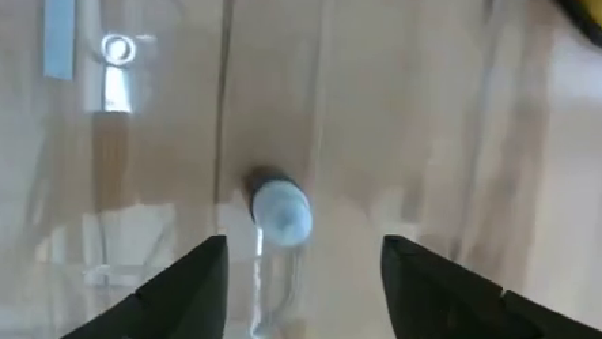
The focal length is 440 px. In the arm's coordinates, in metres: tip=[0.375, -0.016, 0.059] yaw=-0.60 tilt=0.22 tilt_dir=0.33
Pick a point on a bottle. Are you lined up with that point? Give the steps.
Bottle: pixel (280, 208)
Going straight down, the gripper lands at: (287, 219)
Error right in the image ~ -0.002 m
Error up in the image ~ 0.003 m
Image right, in the arm's axes = (cos(yaw), sin(yaw)) = (cos(-0.60), sin(-0.60)) = (0.825, -0.565)
Image up, in the arm's axes = (-sin(yaw), cos(yaw)) = (0.565, 0.825)
Move = error right * image right + error up * image up = -0.002 * (0.825, -0.565) + 0.003 * (0.565, 0.825) = (0.000, 0.004) m
Goal = tip + move = (0.375, -0.016) + (0.000, 0.004) = (0.375, -0.012) m
Length of the move = sqrt(0.000**2 + 0.004**2) = 0.004 m
Lined up (within 0.02 m)? 0.004 < 0.02, so yes
